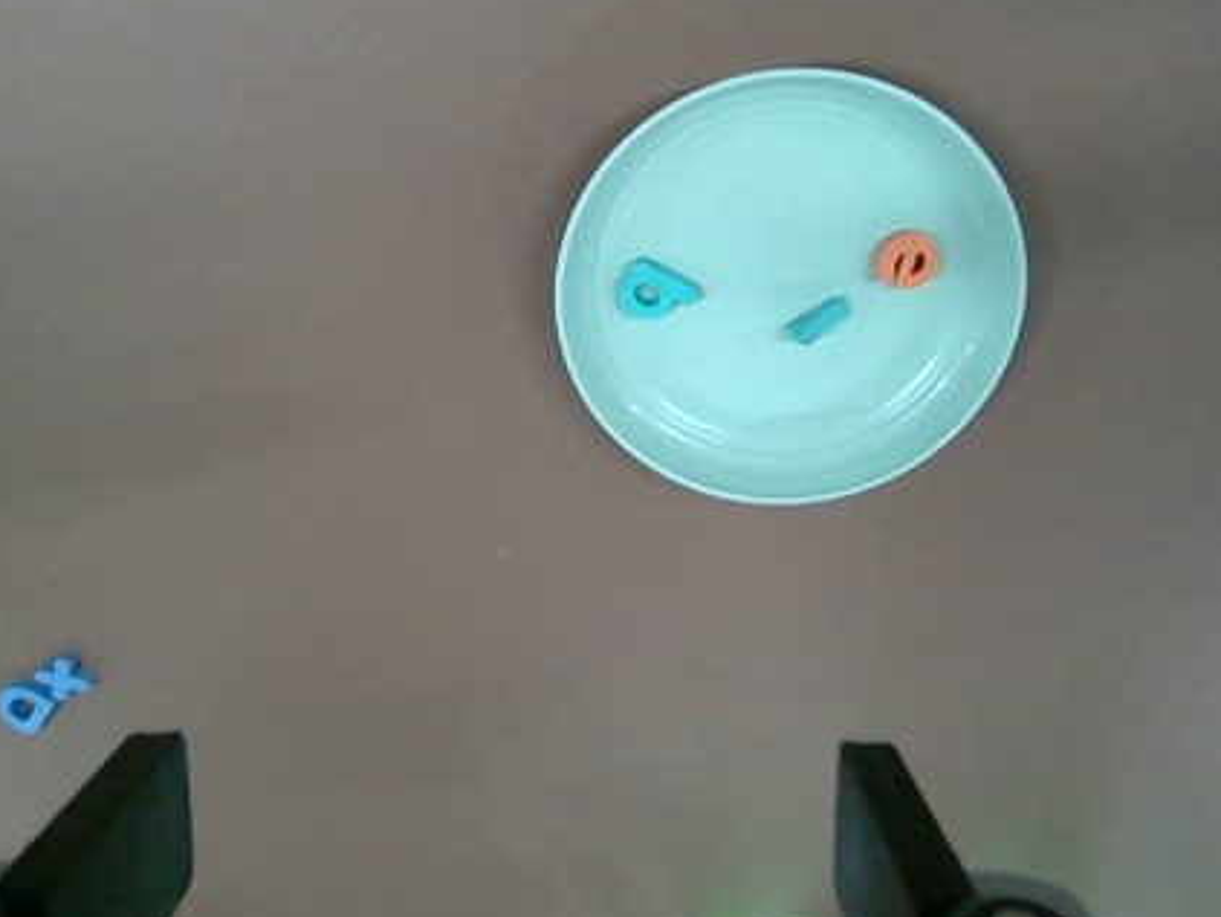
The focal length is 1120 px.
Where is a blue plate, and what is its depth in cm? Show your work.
Position in the image: (721, 238)
Edges: (556, 286), (1025, 286)
Span in the image = 1025 - 556 = 469 px
Physical span ≈ 19.8 cm
Distance = focal length × physical span / span in the image = 1120 × 19.8 / 469 = 47.3 cm
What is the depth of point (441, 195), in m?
0.49
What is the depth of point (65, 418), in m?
0.55
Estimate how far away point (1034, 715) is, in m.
0.59
